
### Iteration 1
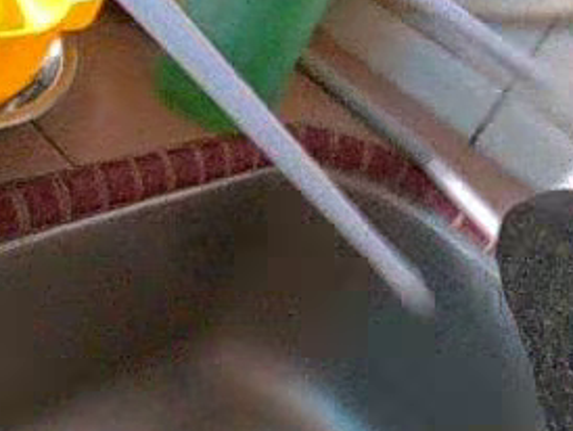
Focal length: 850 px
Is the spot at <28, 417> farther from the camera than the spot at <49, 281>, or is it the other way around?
The spot at <28, 417>


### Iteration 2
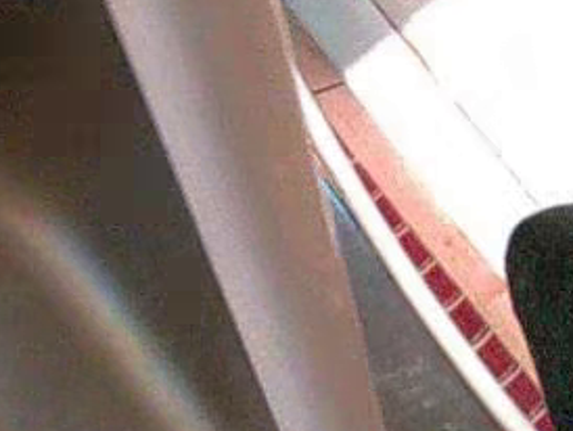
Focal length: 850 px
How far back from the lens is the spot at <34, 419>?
About 35.6cm

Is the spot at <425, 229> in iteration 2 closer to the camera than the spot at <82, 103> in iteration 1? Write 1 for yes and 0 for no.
0

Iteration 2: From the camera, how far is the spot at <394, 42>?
About 43.1cm

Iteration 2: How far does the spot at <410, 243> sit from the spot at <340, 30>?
About 12.5cm

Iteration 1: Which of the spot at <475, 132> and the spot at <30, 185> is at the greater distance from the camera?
The spot at <475, 132>

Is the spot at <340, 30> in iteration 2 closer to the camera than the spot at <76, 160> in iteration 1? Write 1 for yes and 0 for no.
0

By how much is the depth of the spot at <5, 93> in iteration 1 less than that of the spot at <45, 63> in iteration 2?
5.4cm

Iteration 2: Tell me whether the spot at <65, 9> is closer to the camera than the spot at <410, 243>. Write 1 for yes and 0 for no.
1

